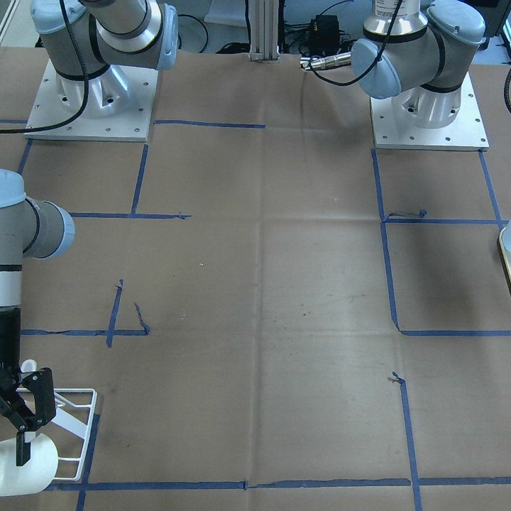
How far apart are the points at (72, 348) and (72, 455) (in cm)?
17.2
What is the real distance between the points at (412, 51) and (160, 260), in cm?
59.4
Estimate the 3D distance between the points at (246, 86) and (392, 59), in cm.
39.3
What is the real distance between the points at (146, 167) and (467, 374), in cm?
73.9
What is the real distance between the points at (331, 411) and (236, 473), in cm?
17.4
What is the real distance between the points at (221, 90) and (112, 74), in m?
0.238
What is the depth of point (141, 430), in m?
0.767
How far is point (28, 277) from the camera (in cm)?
88.7
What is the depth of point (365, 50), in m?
0.899
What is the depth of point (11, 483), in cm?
59.6
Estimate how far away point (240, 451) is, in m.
0.756
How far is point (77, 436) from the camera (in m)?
0.753
